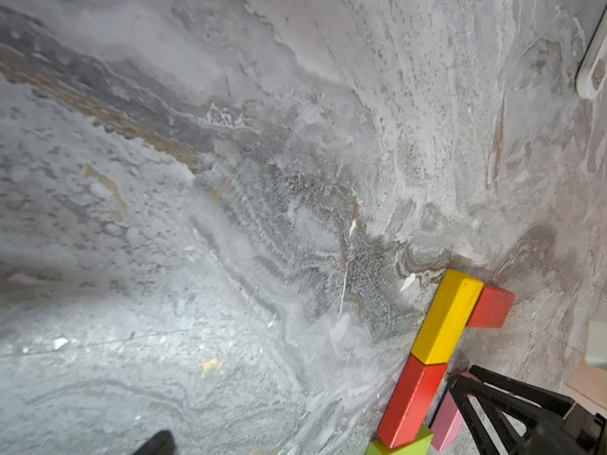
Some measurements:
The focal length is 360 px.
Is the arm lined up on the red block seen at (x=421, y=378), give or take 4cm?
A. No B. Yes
A. No
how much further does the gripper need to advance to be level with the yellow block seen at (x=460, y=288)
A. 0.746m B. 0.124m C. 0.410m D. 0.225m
B. 0.124m
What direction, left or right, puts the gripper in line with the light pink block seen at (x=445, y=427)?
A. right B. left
A. right
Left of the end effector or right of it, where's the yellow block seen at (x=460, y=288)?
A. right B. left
A. right
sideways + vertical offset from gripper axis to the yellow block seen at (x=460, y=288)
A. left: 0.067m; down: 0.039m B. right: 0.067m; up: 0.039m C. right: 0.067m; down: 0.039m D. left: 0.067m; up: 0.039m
C. right: 0.067m; down: 0.039m
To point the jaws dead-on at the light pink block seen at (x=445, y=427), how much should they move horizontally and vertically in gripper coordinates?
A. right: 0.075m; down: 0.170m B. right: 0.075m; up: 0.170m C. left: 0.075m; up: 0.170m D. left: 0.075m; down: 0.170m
A. right: 0.075m; down: 0.170m
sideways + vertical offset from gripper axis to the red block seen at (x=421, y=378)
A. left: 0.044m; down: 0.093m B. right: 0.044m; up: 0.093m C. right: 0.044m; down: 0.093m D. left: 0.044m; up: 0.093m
C. right: 0.044m; down: 0.093m
